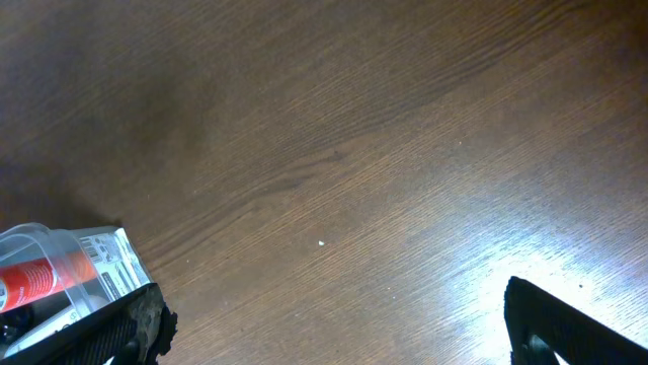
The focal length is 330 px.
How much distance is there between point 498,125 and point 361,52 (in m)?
0.148

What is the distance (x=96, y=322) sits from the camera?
6.9 cm

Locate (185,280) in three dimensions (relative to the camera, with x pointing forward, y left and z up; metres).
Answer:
(0.321, 0.133, -0.097)

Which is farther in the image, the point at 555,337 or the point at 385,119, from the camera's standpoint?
the point at 385,119

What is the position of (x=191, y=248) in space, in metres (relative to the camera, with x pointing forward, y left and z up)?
(0.321, 0.127, -0.066)

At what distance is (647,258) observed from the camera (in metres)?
0.305

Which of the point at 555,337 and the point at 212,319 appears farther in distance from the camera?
the point at 212,319

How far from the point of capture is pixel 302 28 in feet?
1.047

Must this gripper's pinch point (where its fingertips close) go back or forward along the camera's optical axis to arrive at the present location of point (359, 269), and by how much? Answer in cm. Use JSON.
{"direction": "forward", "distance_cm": 22.1}

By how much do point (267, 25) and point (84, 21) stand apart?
0.187 metres

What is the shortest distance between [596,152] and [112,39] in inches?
19.07

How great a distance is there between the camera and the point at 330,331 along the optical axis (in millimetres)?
316

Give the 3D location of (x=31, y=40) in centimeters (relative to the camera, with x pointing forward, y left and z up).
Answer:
(33.0, 29.3, 14.3)

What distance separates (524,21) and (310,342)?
0.370 meters

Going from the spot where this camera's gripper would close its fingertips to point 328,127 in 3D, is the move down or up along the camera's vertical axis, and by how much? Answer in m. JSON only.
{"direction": "up", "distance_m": 0.087}

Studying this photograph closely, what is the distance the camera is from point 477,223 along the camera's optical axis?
31.2 centimetres

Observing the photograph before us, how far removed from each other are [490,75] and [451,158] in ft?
0.289

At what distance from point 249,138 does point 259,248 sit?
10.8cm

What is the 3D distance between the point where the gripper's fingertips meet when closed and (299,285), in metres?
0.233

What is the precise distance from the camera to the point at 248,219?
31.9 centimetres

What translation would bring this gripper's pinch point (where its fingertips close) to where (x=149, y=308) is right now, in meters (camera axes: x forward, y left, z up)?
(-0.013, 0.043, 0.003)

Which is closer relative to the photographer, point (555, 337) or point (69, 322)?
point (555, 337)

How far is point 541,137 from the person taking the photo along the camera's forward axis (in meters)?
0.310

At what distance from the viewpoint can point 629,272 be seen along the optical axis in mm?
306

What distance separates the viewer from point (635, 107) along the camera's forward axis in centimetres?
30.7
